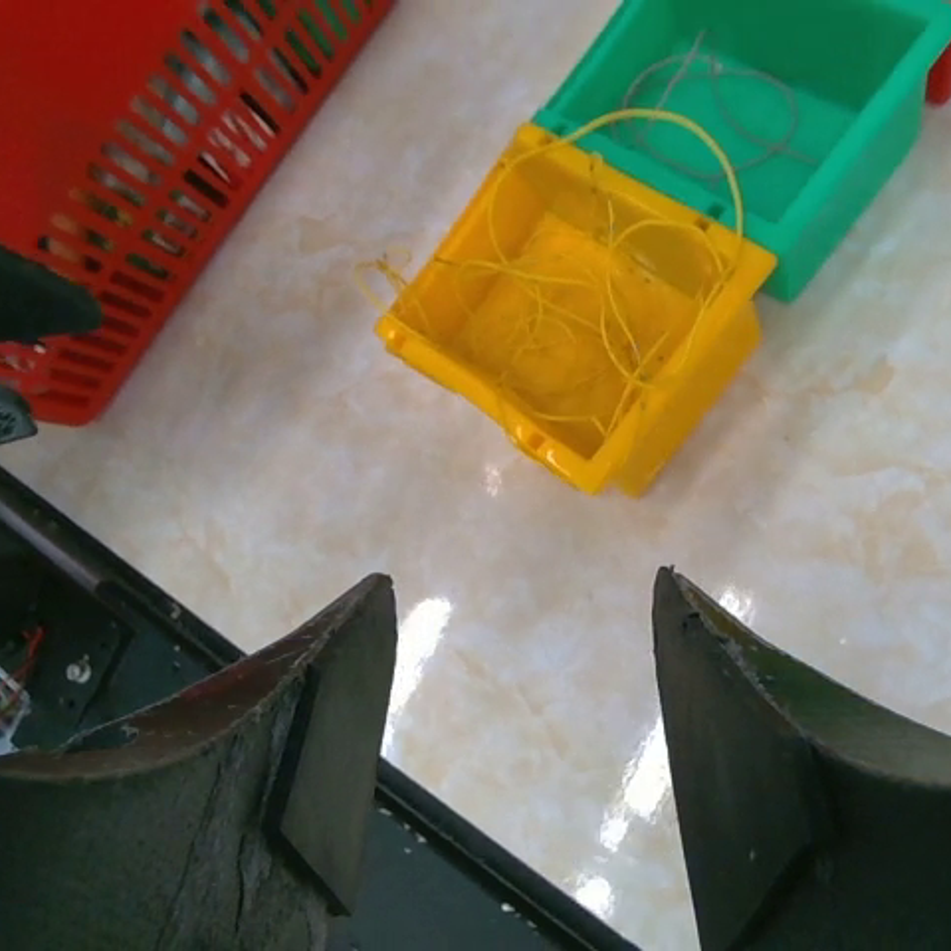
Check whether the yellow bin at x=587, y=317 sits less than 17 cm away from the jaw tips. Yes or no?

No

